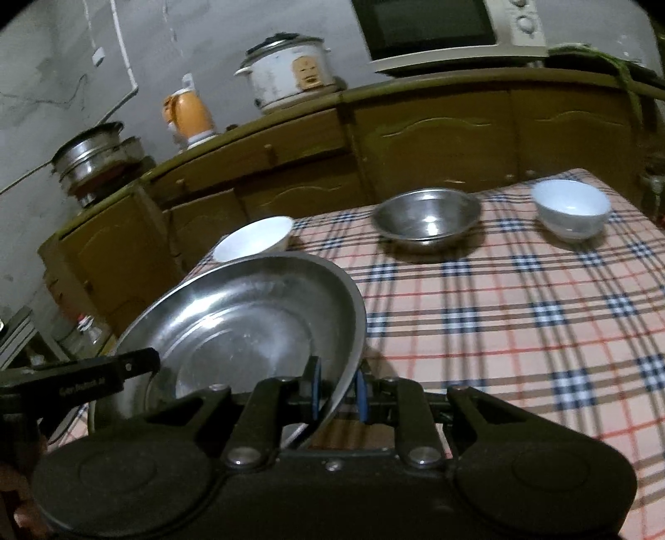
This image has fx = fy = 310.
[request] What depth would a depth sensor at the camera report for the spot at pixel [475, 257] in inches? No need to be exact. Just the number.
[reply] 15
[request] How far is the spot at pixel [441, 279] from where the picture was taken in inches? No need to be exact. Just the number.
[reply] 15
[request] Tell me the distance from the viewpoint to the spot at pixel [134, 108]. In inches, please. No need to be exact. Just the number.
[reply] 49
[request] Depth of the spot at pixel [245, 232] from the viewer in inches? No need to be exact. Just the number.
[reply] 23
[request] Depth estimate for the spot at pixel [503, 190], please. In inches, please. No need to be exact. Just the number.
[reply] 21
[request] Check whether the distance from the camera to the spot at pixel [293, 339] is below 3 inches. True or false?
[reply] False
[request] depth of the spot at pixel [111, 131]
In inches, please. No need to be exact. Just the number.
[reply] 34
